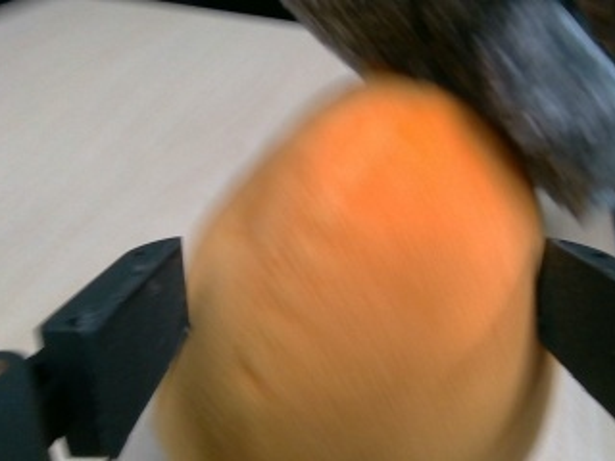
What depth would a depth sensor at the camera report for the point at (333, 162), in cm? Roughly is fine. 9 cm
What's the depth to the point at (331, 212), in cm? Roughly is fine. 9 cm
depth of the point at (600, 91)
[cm] Roughly is fine. 8 cm
Please compare the point at (18, 212) and the point at (210, 323) and say which is nearer to the camera. The point at (210, 323)
How far back from the lens is the point at (72, 214), in cm? Roughly is fine. 24 cm
